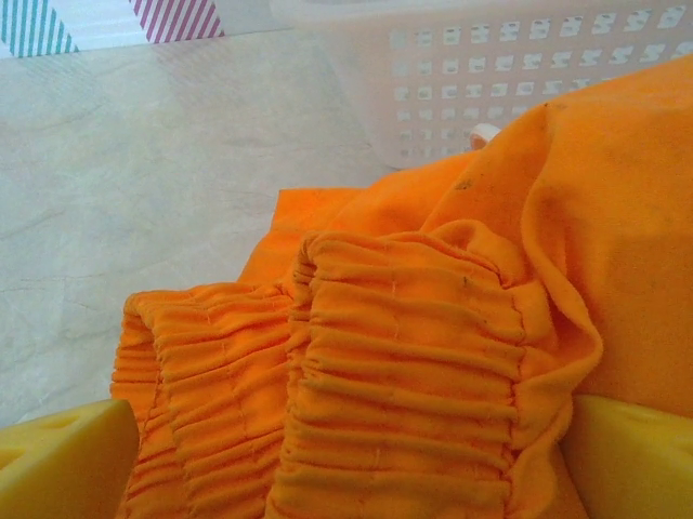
3D distance between the surface at (x=291, y=85) and the surface at (x=214, y=455) = 31.0 cm
the surface at (x=314, y=399) camera distance = 7.0 cm
proximity winner the surface at (x=155, y=120) vs the surface at (x=557, y=127) = The surface at (x=557, y=127)
distance the surface at (x=314, y=399) to the surface at (x=51, y=423) = 5.2 cm
the surface at (x=214, y=455) distance from lens = 8.6 cm
